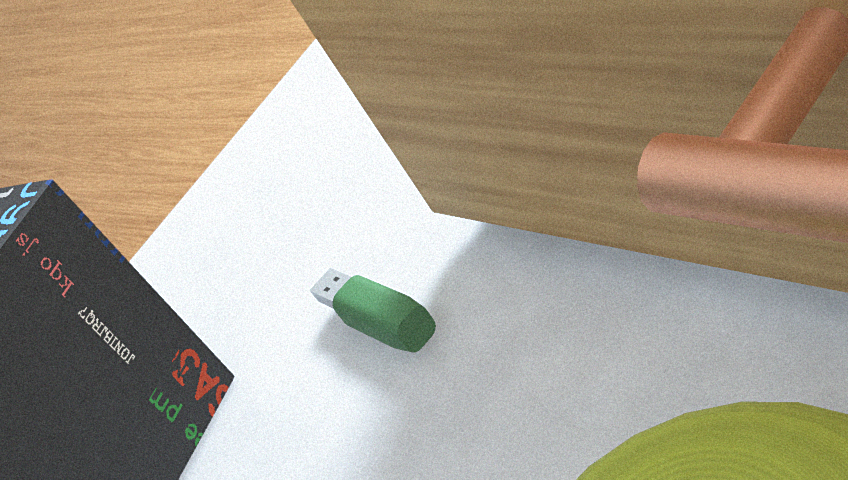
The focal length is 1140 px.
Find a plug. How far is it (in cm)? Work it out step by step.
Position in the image: (376, 310)
Endpoints: (362, 331), (383, 286)
Apparent span = √((383 − 362)² + (331 − 286)²) = 50 px
Real span ≈ 1.2 cm
Depth = focal length × real span ÷ apparent span = 1140 × 1.2 ÷ 50 = 27.4 cm
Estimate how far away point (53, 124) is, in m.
2.802
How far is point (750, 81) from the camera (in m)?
0.175
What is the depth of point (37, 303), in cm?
24.4
